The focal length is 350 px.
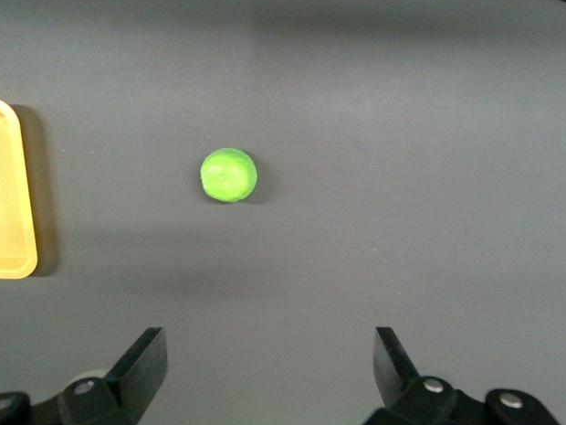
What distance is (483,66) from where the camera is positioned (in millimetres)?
497

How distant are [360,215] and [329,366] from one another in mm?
264

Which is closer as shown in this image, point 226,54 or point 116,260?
point 226,54

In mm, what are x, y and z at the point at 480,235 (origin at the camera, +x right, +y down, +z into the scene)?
(310, 36, 548)

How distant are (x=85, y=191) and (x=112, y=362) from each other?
0.292 meters

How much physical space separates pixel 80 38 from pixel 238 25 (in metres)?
0.221

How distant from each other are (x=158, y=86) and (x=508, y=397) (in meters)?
0.528

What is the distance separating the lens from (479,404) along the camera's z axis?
0.331 ft

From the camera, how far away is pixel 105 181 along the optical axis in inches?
20.96

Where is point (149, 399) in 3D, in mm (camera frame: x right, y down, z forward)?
(-50, 69, 130)

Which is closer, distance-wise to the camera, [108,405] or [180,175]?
[108,405]

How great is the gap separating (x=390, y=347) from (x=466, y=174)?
0.479m

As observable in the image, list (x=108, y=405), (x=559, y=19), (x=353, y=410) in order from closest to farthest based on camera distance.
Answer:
(x=108, y=405)
(x=559, y=19)
(x=353, y=410)

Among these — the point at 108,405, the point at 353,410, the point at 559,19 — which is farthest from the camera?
the point at 353,410

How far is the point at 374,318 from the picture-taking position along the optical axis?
576mm

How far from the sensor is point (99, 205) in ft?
1.771

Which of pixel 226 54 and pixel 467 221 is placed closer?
pixel 226 54

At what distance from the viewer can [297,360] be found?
23.31 inches

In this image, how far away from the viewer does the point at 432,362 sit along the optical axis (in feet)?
1.944

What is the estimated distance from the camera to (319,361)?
0.592m

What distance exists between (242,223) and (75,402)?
448 mm

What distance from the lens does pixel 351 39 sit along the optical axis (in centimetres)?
49.1

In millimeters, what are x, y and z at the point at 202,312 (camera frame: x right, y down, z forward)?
(-132, 162, 575)
